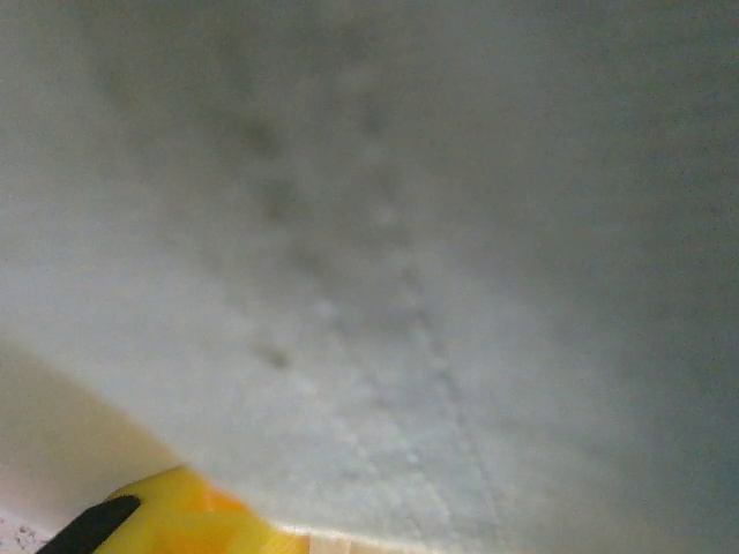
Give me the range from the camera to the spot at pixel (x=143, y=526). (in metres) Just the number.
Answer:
0.058
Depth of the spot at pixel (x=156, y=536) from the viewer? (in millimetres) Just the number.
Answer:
57
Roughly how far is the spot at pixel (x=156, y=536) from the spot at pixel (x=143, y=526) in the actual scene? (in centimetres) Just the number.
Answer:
0.2
